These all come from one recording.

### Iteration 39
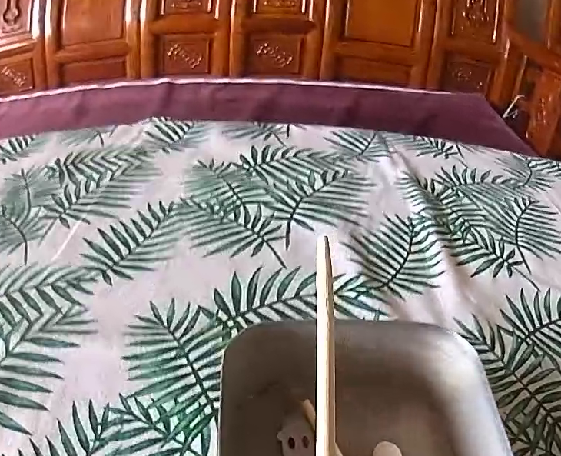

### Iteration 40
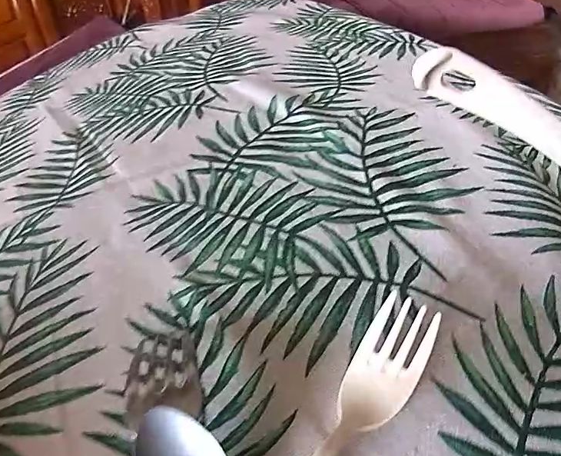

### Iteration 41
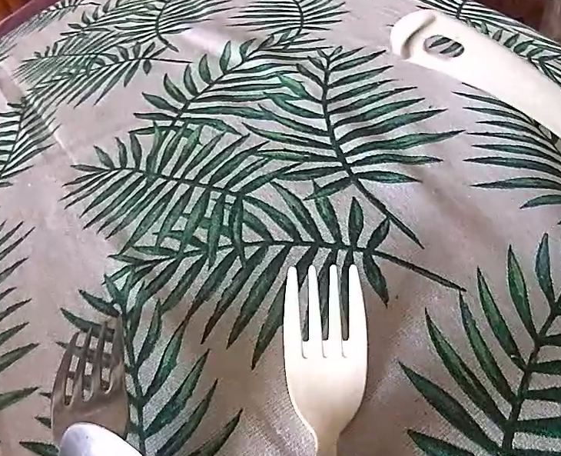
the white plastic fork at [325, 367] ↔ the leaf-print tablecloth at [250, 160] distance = 4.0 inches
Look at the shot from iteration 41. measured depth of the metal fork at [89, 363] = 5.8 inches
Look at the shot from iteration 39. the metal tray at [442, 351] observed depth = 8.6 inches
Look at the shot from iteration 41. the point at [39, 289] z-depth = 6.9 inches
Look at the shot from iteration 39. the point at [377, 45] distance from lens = 43.5 inches
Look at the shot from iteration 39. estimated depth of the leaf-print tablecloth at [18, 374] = 9.8 inches
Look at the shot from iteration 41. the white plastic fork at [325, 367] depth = 5.3 inches
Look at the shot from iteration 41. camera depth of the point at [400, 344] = 5.5 inches
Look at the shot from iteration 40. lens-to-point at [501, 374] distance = 6.0 inches
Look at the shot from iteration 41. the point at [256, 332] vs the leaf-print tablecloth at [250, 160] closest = the point at [256, 332]
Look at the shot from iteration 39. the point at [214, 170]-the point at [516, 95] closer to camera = the point at [214, 170]
